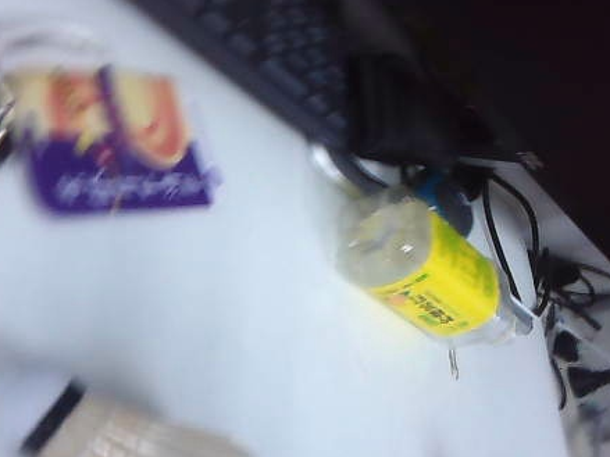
Input: Say the depth of the point at x=153, y=385. Tell me briefly.
Output: Maybe 256 millimetres.
Input: Say the depth of the yellow-labelled bottle seen at x=431, y=270. Tell me briefly.
Output: Maybe 377 millimetres.
Input: Say the depth of the point at x=598, y=188. Tell me briefly.
Output: Maybe 498 millimetres.
Input: Say the depth of the purple card seen at x=110, y=149. Tell me briefly.
Output: Maybe 274 millimetres.
Input: Say the depth of the black keyboard seen at x=231, y=11. Tell me briefly.
Output: Maybe 347 millimetres.
Input: Say the depth of the point at x=332, y=232. Tell me briefly.
Output: Maybe 404 millimetres.
Input: Work out how far the yellow-labelled bottle seen at x=431, y=270 is from the black keyboard seen at x=231, y=11. Tell me briefly.
Output: Somewhere around 185 millimetres.
